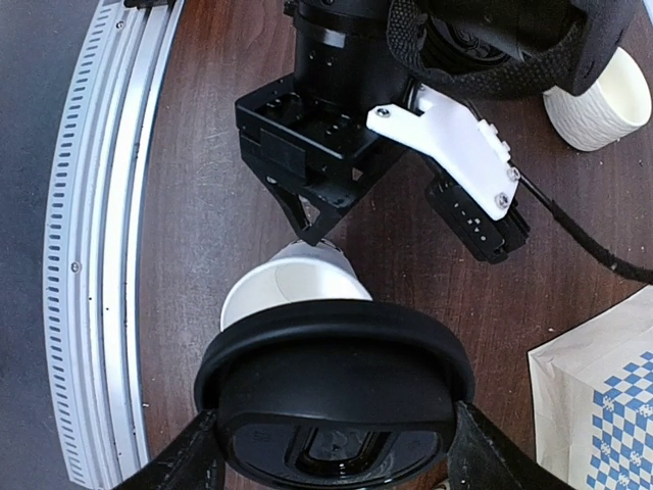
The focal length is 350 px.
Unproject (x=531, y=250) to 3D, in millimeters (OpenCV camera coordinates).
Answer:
(196, 8, 303)

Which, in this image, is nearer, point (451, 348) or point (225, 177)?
point (451, 348)

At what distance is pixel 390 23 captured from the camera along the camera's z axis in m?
0.10

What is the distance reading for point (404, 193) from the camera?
0.984 ft

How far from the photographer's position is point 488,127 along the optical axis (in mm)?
153

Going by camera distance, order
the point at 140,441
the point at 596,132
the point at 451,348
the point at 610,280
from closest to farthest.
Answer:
1. the point at 451,348
2. the point at 596,132
3. the point at 140,441
4. the point at 610,280

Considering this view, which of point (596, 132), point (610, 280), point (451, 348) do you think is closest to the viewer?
point (451, 348)

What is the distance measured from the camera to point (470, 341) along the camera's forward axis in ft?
0.98

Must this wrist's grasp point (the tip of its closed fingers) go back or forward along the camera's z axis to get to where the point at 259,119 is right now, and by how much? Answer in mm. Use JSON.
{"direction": "forward", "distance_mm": 50}

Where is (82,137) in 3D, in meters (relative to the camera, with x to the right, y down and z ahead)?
(-0.264, -0.111, 0.288)

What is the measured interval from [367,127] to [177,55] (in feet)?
0.90

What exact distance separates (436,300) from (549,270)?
0.424 feet

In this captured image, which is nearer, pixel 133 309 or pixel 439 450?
pixel 439 450

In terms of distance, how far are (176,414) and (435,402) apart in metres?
0.30

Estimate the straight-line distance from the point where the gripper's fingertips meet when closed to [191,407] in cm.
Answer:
26.1

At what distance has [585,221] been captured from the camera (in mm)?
306

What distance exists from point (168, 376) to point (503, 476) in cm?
31.2

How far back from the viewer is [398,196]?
0.30 m

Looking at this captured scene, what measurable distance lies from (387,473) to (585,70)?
134 mm

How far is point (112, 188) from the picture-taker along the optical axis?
0.952 ft

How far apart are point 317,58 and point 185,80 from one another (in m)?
0.23

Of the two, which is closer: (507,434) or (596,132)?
(596,132)

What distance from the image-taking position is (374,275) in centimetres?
29.7

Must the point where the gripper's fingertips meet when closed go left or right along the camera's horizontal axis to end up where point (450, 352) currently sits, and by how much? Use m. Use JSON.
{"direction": "right", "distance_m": 0.029}

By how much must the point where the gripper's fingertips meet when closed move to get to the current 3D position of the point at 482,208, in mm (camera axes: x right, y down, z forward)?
(64, -69, 49)

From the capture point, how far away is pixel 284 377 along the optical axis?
0.08 meters

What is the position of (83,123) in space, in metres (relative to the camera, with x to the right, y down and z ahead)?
(-0.266, -0.127, 0.289)
